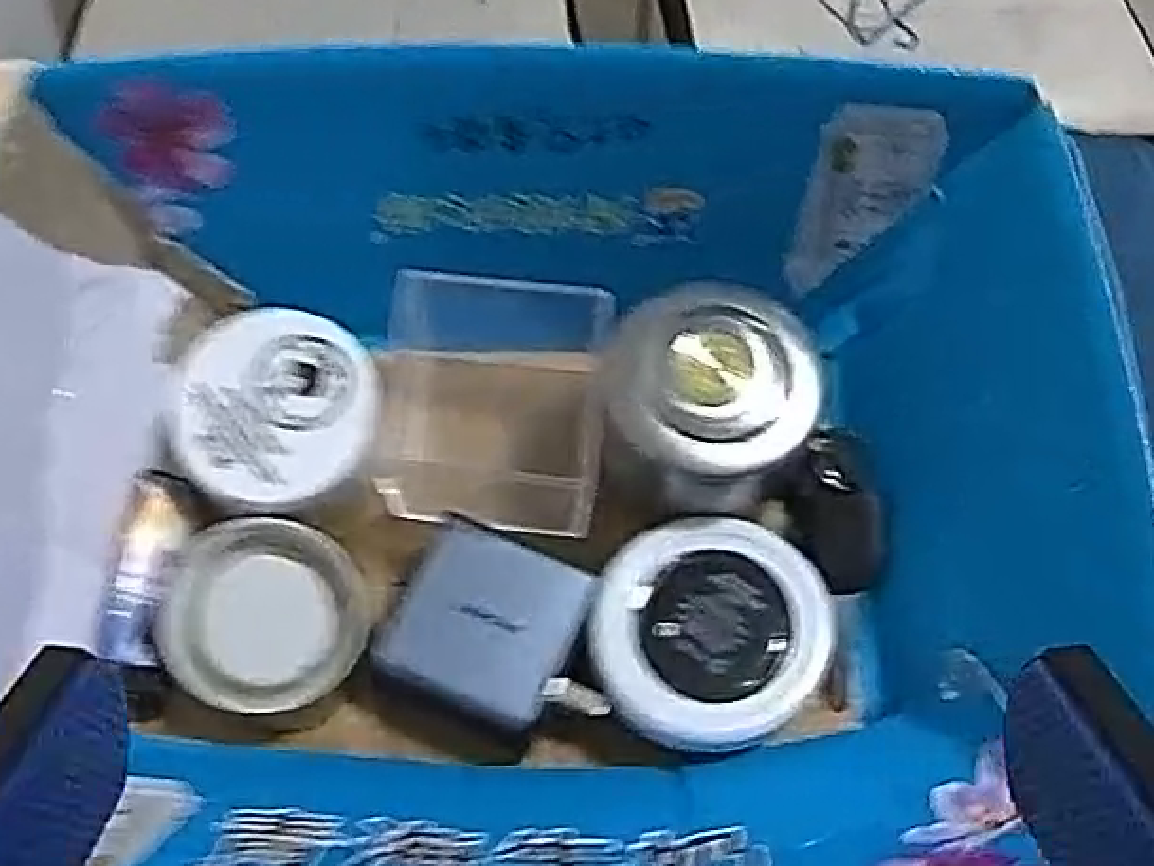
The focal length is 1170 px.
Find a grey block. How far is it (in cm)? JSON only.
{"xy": [482, 628], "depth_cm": 34.1}
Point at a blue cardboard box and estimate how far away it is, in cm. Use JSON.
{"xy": [1009, 480], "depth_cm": 32.5}
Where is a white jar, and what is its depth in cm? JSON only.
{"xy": [273, 404], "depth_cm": 36.2}
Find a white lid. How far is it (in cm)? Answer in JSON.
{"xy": [260, 618], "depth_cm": 34.4}
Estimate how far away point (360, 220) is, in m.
0.38
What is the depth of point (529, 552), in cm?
35.7
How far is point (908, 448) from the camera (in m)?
0.37
